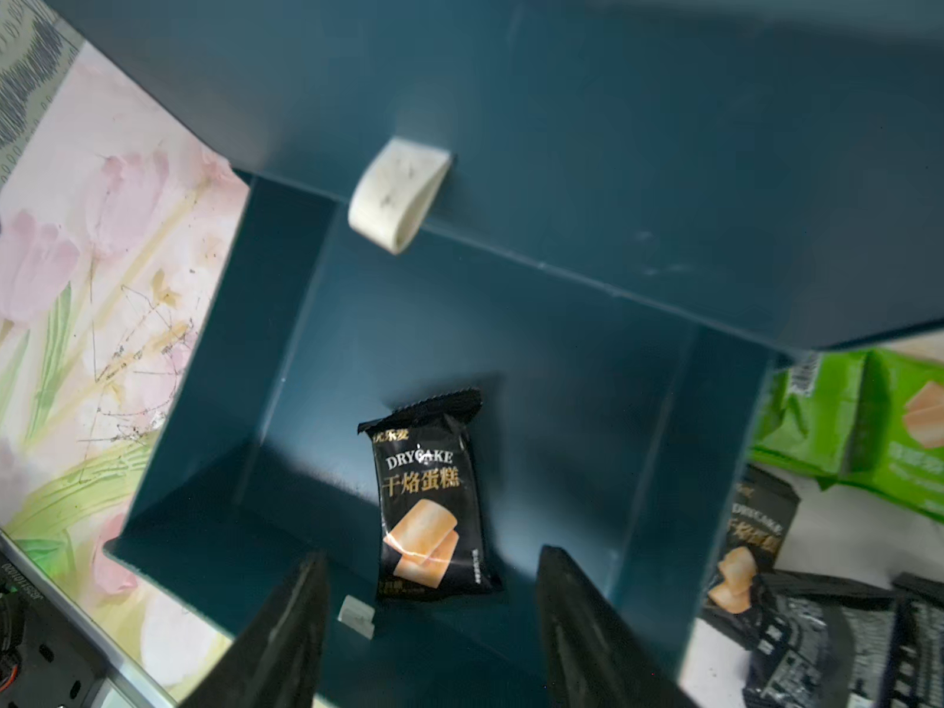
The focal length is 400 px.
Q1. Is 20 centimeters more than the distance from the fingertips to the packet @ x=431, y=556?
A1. yes

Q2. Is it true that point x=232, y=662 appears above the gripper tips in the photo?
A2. No.

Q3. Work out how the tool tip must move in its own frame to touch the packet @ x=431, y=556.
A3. The TCP reaches the packet @ x=431, y=556 after a tool-frame translation of 1 millimeter right, 54 millimeters down and 46 millimeters forward.

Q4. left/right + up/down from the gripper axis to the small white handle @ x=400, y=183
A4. The alignment correction needed for the small white handle @ x=400, y=183 in the gripper's frame is 6 millimeters left and 80 millimeters up.

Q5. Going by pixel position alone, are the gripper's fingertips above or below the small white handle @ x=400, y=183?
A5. The gripper's fingertips appear below the small white handle @ x=400, y=183 in the frame.

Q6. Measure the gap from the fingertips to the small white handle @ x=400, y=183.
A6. About 83 millimeters from the small white handle @ x=400, y=183.

